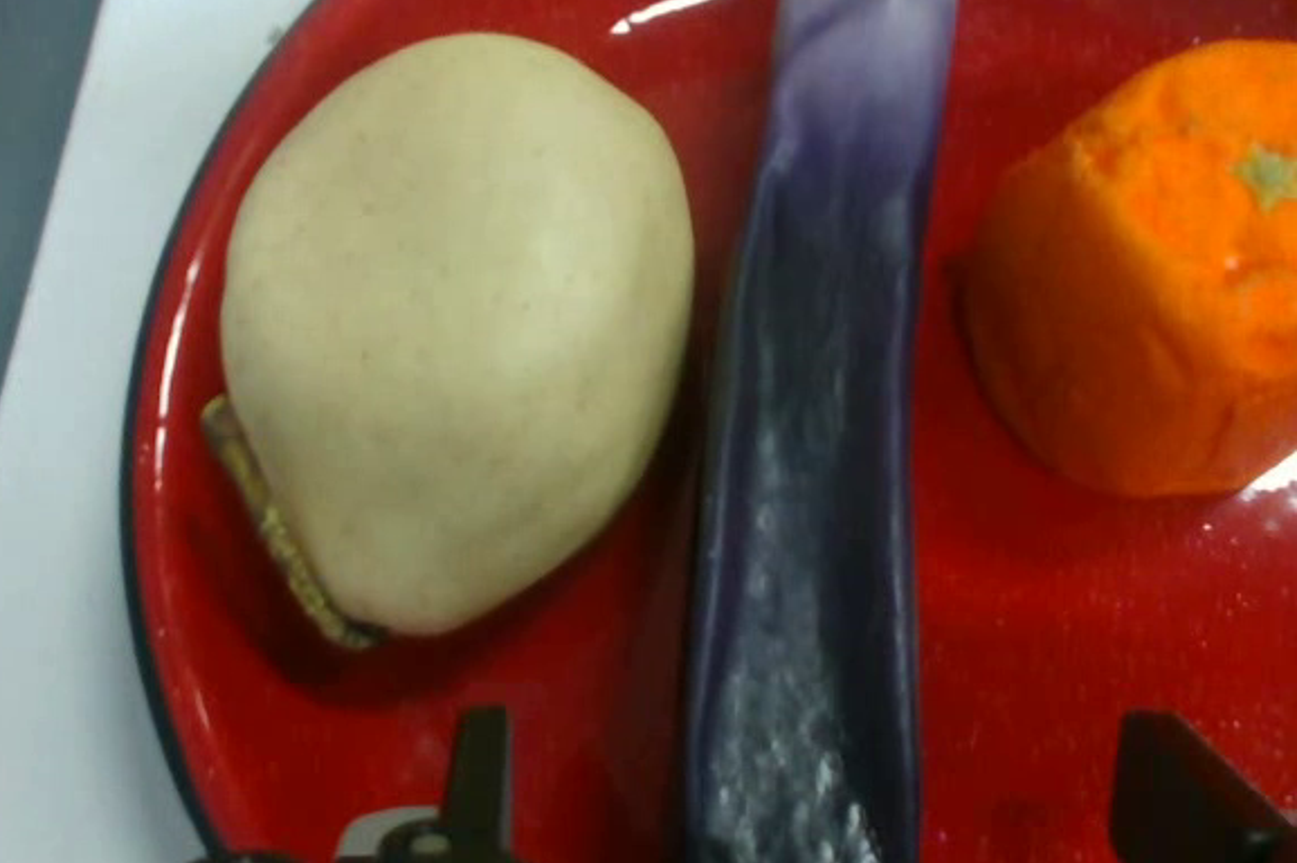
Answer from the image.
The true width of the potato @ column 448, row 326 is 2.9 inches.
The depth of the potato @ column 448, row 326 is 7.6 inches.
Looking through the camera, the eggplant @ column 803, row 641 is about 7.8 inches away.
